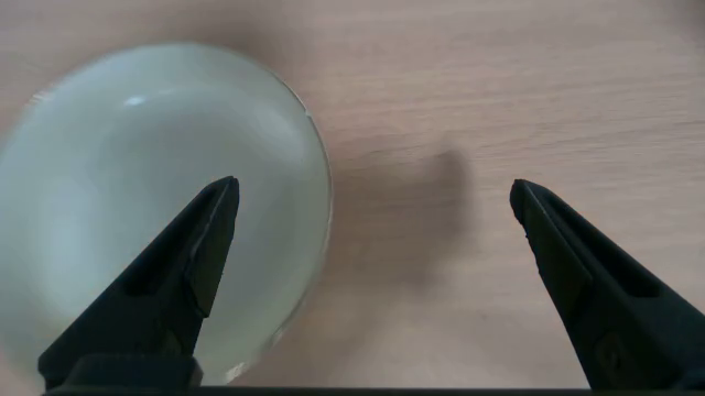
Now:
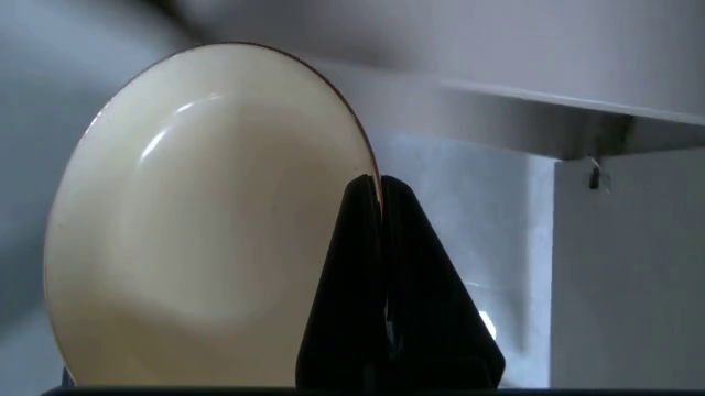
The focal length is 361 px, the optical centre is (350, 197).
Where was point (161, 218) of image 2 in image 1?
out of view
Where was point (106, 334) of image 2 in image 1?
out of view
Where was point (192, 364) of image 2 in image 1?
out of view
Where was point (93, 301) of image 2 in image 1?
out of view
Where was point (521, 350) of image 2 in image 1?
out of view
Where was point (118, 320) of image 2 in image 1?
out of view
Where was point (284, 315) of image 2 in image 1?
out of view
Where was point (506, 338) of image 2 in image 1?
out of view
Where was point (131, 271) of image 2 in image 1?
out of view
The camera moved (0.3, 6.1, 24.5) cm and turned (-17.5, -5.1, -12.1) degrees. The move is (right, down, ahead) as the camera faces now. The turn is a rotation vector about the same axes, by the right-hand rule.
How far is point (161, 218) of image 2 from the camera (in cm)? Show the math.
In image 1: out of view, so can't triangulate
Depth ≈ 17.5 cm
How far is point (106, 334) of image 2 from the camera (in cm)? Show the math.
In image 1: out of view, so can't triangulate
Depth ≈ 15.9 cm
